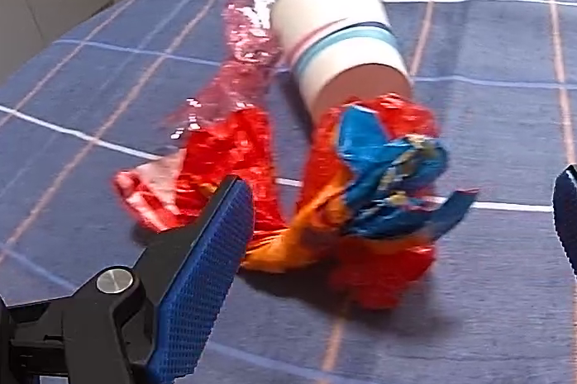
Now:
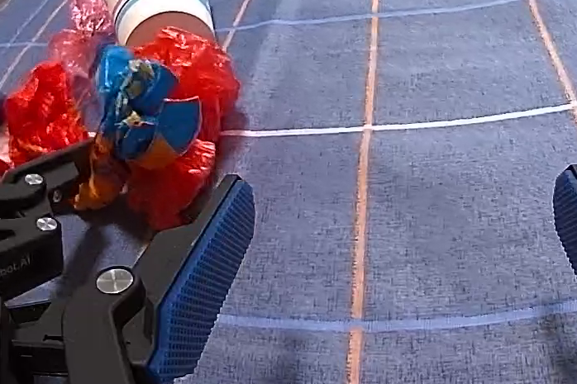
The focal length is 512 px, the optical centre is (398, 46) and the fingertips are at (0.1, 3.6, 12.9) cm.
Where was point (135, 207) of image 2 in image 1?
[339, 285]
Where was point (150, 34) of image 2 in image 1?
[362, 90]
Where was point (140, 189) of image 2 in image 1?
[355, 266]
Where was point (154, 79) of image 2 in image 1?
[434, 161]
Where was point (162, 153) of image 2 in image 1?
[417, 236]
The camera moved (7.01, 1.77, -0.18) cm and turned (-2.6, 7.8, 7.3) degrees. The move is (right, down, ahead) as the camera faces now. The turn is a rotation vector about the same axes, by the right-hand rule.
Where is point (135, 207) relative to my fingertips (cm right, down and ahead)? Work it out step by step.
Match in image 1: (339, 285)
Lens distortion: too large to triangulate
Estimated depth ≈ 17.7 cm
Right of the camera ≈ -10.5 cm
Down from the camera ≈ 6.4 cm
Offset = (right, down, depth) - fingertips = (-10.5, 6.4, 17.7) - (0.1, 3.6, 12.9) = (-10.6, 2.8, 4.8) cm
Between the fingers? no
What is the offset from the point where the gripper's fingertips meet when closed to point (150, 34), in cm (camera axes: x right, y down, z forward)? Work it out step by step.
Match in image 1: (362, 90)
Lens distortion: too large to triangulate
Estimated depth ≈ 23.5 cm
Right of the camera ≈ -12.4 cm
Down from the camera ≈ -0.6 cm
Offset = (right, down, depth) - fingertips = (-12.4, -0.6, 23.5) - (0.1, 3.6, 12.9) = (-12.5, -4.2, 10.6) cm
Between the fingers? no
